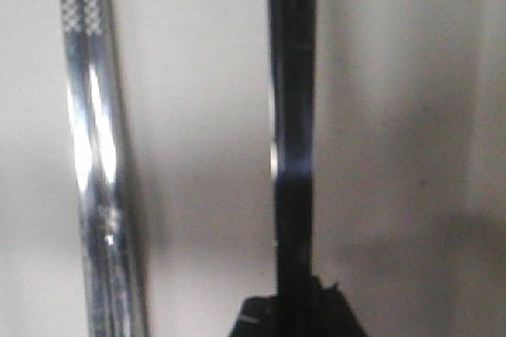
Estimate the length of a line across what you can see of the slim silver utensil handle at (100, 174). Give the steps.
Real size ≈ 1.1 cm
Opposite edges: (77, 177), (126, 172)
Apparent size = sqrt((126 - 77)^2 + (177 - 172)^2) = 49 px
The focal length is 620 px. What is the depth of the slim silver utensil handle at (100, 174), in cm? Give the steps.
Depth = focal length * real size / apparent size = 620 * 1.1 / 49 = 13.9 cm
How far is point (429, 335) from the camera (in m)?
0.140
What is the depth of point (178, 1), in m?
0.123
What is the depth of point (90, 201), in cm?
13.5
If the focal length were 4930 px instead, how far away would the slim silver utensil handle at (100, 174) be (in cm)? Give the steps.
Depth = focal length * real size / apparent size = 4930 * 1.1 / 49 = 110.7 cm
